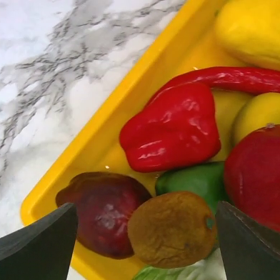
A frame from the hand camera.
### how far do I still have to push forward to be even with the red round fruit near (279, 177)
Use millimeters.
25 mm.

### What is the depth gap between the gripper fingertips and the red pepper near (176, 129), along the approach direction only in millimeters?
92 mm.

### lateral delta fingertips to the brown kiwi near (173, 229)
Use millimeters.
Right: 16 mm.

### Is the red round fruit near (279, 177) leftward or rightward of the gripper?
Right.

### I need to line up with the red pepper near (176, 129). How far sideways in millimeters?
Right: 23 mm.

